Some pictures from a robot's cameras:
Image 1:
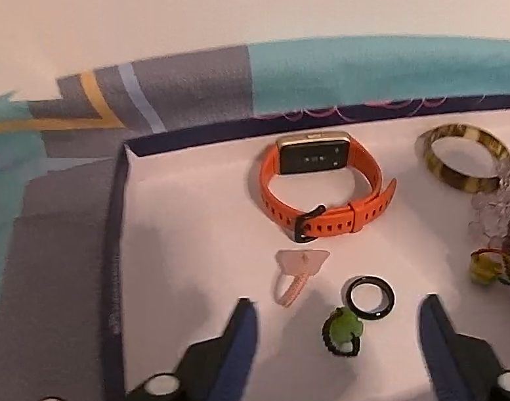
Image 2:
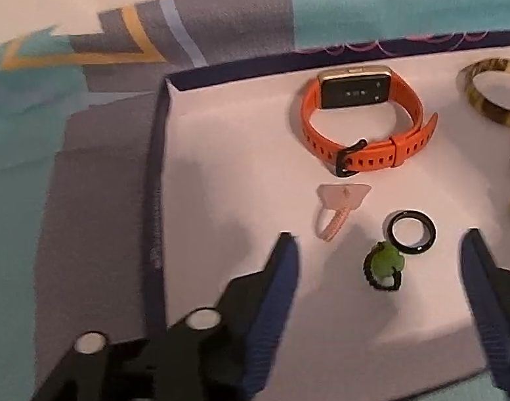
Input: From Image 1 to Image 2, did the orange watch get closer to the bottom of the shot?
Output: No.
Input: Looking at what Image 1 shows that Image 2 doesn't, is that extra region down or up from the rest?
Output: Up.
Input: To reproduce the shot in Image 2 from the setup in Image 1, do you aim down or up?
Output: Down.
